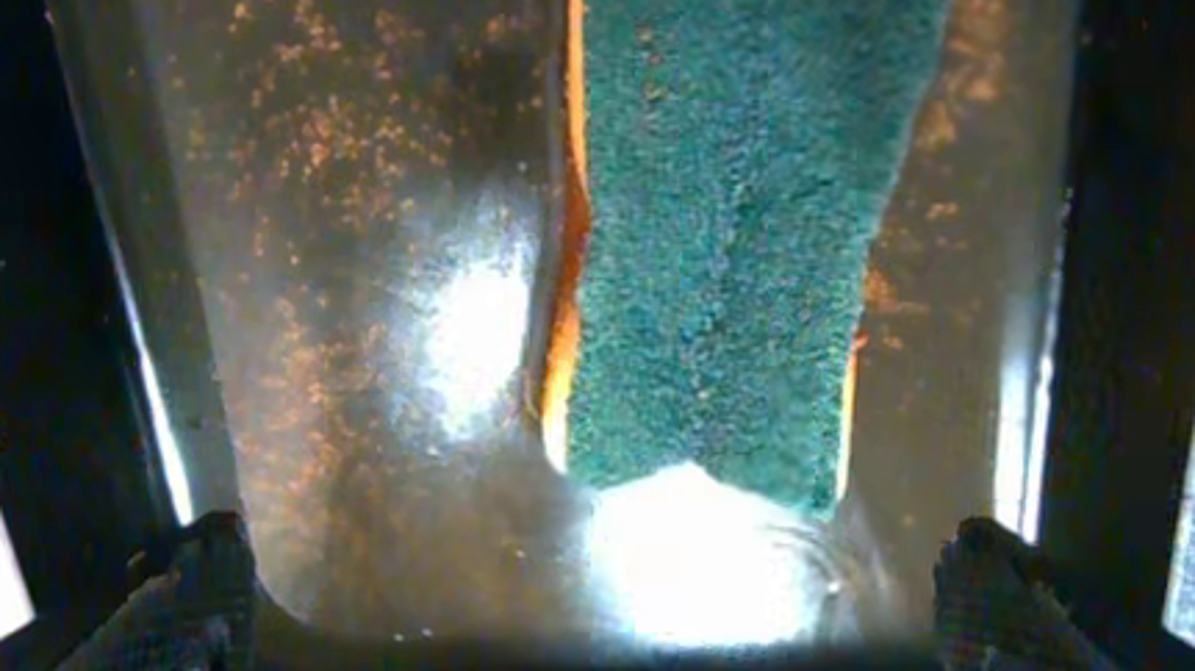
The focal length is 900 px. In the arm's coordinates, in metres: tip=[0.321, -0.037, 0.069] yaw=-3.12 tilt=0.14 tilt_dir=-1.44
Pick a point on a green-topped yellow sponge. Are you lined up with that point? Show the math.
Green-topped yellow sponge: at (736, 203)
Going straight down, the gripper lands at: (598, 373)
Offset right in the picture ≈ 0.020 m
Offset up in the picture ≈ 0.028 m
Picture right, in the arm's axes = (cos(yaw), sin(yaw)) = (cos(-3.12), sin(-3.12)) = (-1.000, -0.022)
Picture up, in the arm's axes = (-sin(yaw), cos(yaw)) = (0.022, -1.000)
Move = offset right · picture right + offset up · picture up = 0.020 · (-1.000, -0.022) + 0.028 · (0.022, -1.000) = (-0.019, -0.028) m
Goal = tip + move = (0.321, -0.037) + (-0.019, -0.028) = (0.302, -0.065) m
Distance to move = √((-0.019)² + (-0.028)²) = 0.034 m
Lined up (within 0.02 m)? 0.034 ≥ 0.02, so no
